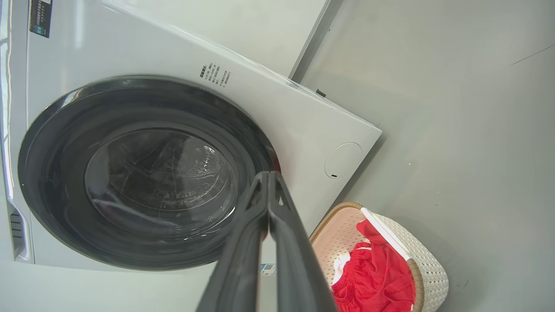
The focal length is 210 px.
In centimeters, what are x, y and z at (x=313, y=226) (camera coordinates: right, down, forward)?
(10.6, 16.2, 65.1)

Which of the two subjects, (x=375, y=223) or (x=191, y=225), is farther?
(x=191, y=225)

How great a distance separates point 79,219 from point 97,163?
0.138 metres

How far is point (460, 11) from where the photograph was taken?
1.564 feet

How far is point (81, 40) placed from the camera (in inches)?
11.81

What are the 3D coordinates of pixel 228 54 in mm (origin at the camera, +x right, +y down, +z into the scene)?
(-88, -209, 370)

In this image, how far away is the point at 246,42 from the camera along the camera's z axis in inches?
36.56

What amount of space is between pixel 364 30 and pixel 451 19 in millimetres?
349

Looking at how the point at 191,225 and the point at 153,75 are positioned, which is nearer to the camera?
the point at 153,75

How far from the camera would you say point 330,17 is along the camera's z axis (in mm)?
1006

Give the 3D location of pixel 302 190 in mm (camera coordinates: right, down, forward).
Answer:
(64, 47, 569)

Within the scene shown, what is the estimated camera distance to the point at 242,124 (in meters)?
0.413

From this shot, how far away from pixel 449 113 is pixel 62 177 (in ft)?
2.563

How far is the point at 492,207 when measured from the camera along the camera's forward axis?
0.344 meters

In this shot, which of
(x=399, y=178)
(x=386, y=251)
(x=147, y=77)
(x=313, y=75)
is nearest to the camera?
(x=147, y=77)

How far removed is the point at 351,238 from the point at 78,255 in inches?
26.73

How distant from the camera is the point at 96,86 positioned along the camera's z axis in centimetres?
32.3

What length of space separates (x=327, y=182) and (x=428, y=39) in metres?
0.457

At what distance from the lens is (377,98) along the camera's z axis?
0.648 metres

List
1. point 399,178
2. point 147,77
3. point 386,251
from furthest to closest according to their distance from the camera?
point 399,178, point 386,251, point 147,77

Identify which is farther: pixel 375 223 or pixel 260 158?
pixel 260 158

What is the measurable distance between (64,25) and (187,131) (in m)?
0.229

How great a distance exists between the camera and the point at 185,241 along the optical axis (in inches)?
22.36
